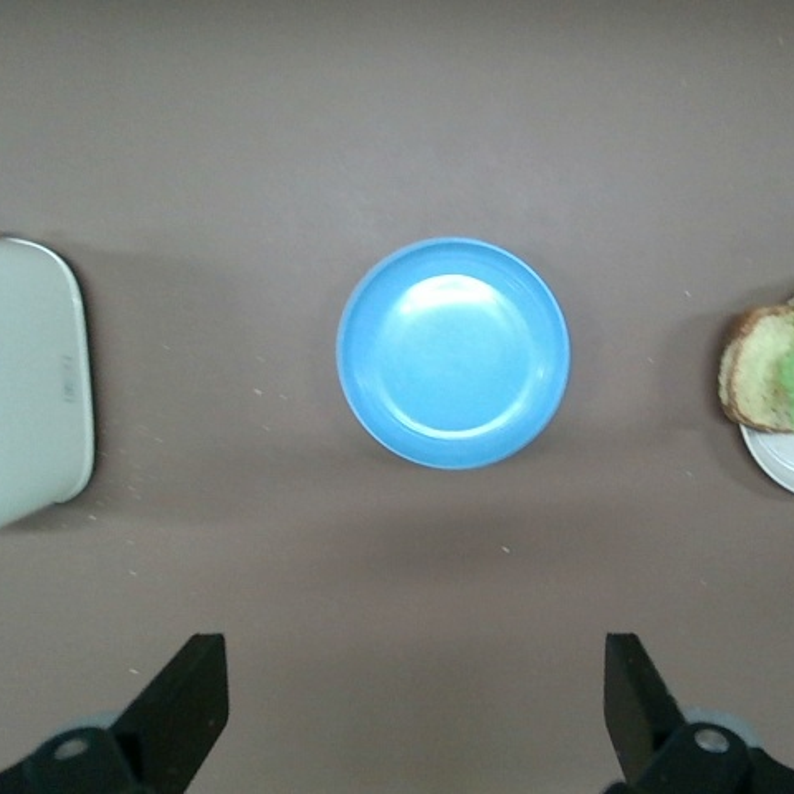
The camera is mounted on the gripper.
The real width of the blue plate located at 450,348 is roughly 19.9 centimetres.
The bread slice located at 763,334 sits 52.5 centimetres from the camera.
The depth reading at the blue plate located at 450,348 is 56.9 centimetres.
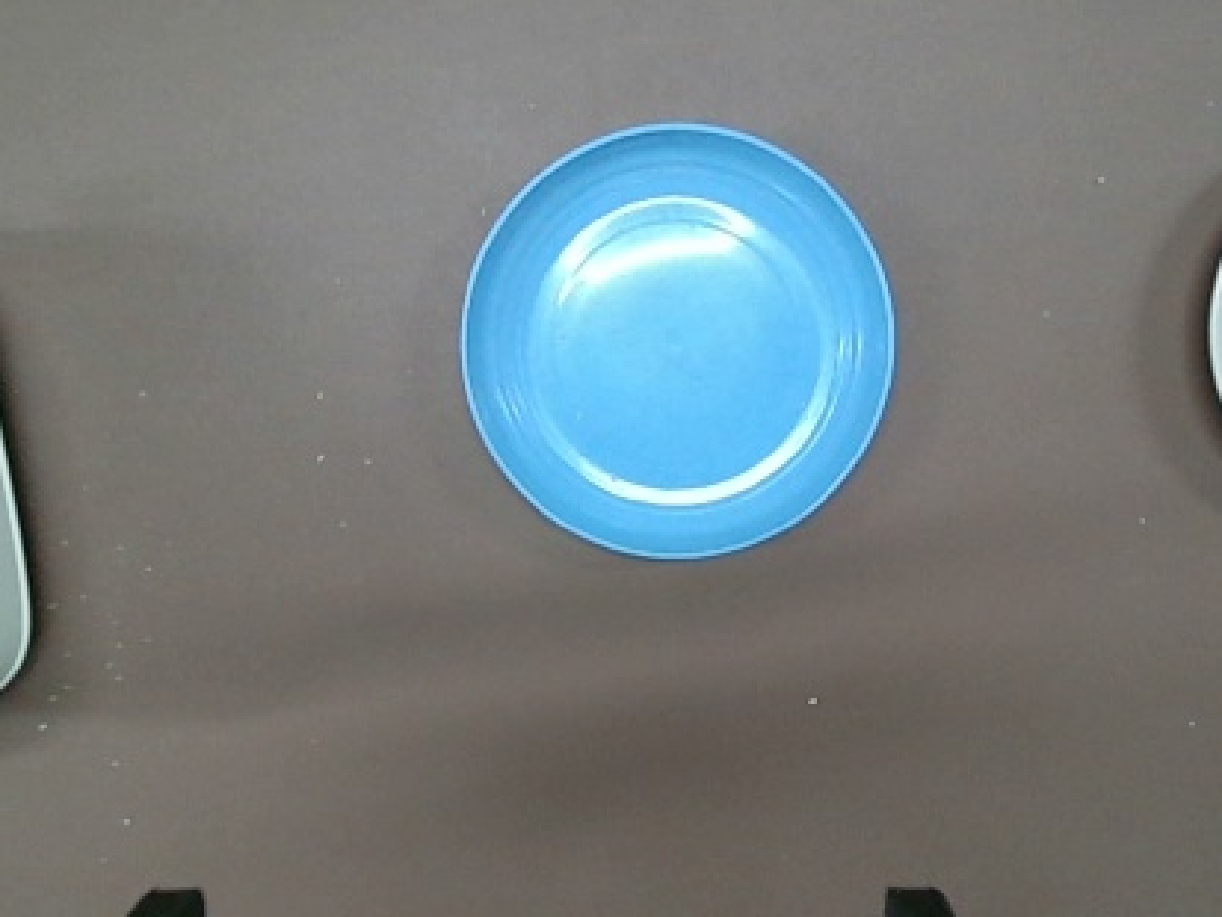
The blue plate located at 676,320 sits 54.2 centimetres from the camera.
